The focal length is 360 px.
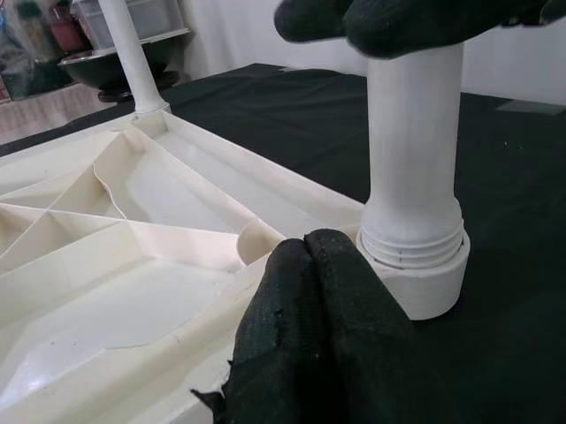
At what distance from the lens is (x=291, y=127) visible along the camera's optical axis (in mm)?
510

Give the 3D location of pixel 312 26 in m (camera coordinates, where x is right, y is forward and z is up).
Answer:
(0.010, 0.138, 0.071)

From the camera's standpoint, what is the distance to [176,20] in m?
0.996

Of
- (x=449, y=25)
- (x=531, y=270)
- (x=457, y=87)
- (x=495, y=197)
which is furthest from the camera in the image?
(x=495, y=197)

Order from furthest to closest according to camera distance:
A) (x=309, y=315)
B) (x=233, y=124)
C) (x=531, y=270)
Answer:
(x=233, y=124), (x=531, y=270), (x=309, y=315)

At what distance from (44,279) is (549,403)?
0.294 metres

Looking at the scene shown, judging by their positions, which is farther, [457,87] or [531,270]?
[531,270]

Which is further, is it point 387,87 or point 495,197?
point 495,197

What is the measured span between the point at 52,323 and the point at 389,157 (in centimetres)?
23.3

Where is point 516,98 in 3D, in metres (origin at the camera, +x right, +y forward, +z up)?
(0.292, 0.451, 0.144)

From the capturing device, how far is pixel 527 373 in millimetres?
170

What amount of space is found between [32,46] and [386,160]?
1.327 m

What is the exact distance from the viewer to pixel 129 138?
47.5cm

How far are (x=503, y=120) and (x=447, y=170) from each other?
1.016ft

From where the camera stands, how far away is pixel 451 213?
18.1 centimetres

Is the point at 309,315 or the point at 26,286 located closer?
the point at 309,315

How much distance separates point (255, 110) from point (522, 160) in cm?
41.5

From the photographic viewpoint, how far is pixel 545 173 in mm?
308

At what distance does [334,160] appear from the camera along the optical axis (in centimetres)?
39.1

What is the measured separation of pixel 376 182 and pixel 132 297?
178 mm

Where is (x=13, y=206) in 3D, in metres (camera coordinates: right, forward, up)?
(-0.221, 0.291, 0.005)

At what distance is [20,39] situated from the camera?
1.079m

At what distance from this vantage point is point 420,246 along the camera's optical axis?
18.2cm
